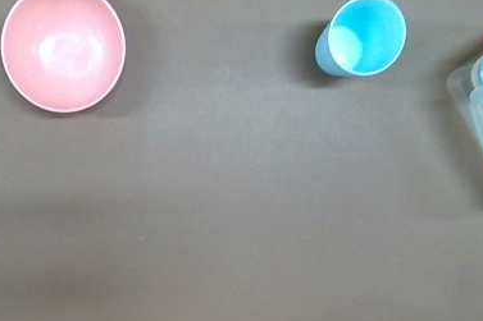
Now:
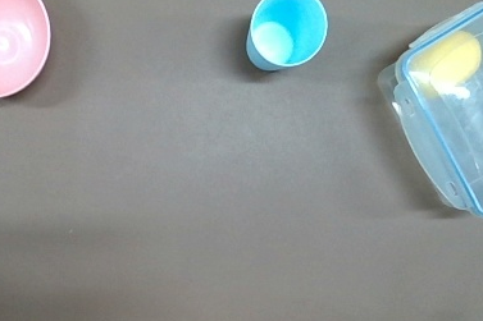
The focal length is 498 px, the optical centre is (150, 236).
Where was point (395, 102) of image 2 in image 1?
[469, 106]
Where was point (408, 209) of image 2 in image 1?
[476, 210]
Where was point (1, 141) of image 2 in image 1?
[72, 151]
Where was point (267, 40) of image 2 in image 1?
[336, 45]
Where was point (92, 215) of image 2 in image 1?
[162, 222]
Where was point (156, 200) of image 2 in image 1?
[225, 206]
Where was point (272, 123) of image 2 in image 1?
[340, 128]
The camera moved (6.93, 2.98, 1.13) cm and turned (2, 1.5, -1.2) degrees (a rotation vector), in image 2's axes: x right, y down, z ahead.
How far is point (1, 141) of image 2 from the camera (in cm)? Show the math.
Same point in image 1: (72, 151)
Lens distortion: small
With the camera's turn undone = (72, 151) rotated by (-2, -1.5, 1.2) degrees = (61, 167)
Parallax in x = 61 - 1 = 60 px
Pixels from centre = 61 - 150 = -89 px
Depth = (focal length * move right - pixels from centre * move ahead) / parallax = (498 * 6.93 - (-89) * 1.13) / 60 = (3451.14 - (-100.57)) / 60 = 3551.71 / 60 = 59.2 cm
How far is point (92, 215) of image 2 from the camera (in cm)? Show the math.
Same point in image 1: (162, 222)
Lens distortion: small
With the camera's turn undone = (162, 222) rotated by (-2, -1.5, 1.2) degrees = (149, 240)
Parallax in x = 149 - 92 = 57 px
Pixels from centre = 149 - 150 = -1 px
Depth = (focal length * move right - pixels from centre * move ahead) / parallax = (498 * 6.93 - (-1) * 1.13) / 57 = (3451.14 - (-1.13)) / 57 = 3452.27 / 57 = 60.6 cm
